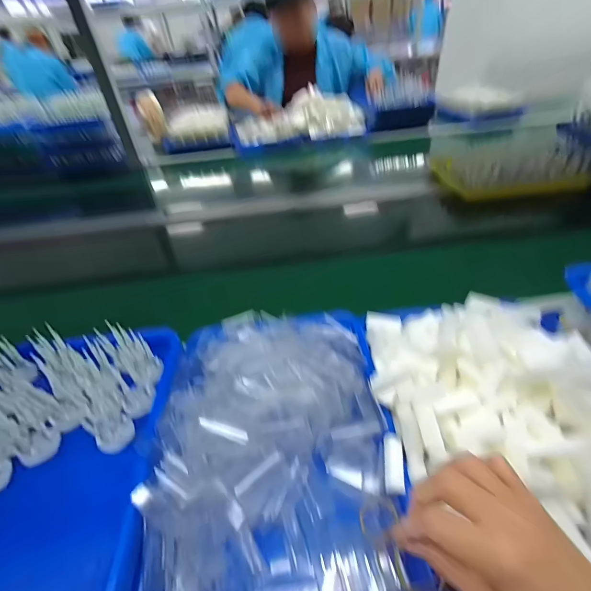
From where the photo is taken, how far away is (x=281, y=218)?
126.9 cm

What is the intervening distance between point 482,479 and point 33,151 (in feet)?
4.551

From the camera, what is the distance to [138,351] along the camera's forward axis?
0.420m

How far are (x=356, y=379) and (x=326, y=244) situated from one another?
92.4 cm

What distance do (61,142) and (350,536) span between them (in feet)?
4.186

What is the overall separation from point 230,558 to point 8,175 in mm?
1398

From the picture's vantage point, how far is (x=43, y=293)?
0.832m

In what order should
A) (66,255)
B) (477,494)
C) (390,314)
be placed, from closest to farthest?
(477,494), (66,255), (390,314)

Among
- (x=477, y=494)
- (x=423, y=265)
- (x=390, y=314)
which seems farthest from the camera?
(x=390, y=314)

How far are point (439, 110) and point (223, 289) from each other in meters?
1.029

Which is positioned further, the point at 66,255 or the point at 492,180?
the point at 66,255

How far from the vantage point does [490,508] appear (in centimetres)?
21.8

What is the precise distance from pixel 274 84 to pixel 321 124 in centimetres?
36.5

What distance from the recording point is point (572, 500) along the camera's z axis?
0.960 feet

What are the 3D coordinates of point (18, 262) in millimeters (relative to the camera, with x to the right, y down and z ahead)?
(-674, -80, 813)

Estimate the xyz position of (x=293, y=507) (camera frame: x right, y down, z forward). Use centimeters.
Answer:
(-0.2, 20.3, 31.9)

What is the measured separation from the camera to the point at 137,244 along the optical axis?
1.071 metres

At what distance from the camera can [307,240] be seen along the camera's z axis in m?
1.280

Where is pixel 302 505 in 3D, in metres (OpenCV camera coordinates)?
(0.007, 0.201, 0.320)

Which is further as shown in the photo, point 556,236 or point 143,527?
point 556,236

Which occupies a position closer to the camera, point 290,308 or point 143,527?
point 143,527

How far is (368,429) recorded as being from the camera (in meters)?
0.347

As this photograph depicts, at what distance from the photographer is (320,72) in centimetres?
133.7
